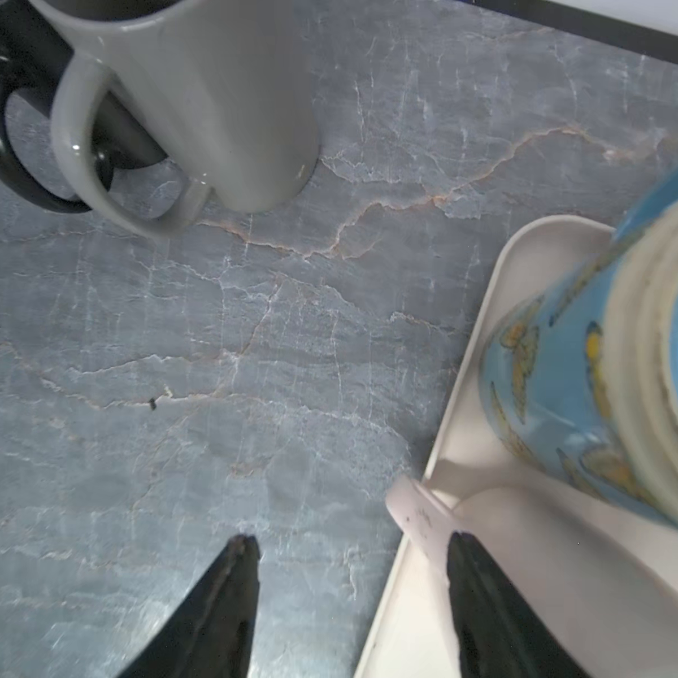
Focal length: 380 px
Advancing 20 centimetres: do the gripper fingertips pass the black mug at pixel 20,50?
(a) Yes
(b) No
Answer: (a)
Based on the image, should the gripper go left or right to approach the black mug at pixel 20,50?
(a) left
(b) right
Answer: (a)
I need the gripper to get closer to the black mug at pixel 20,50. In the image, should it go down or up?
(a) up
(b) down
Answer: (a)
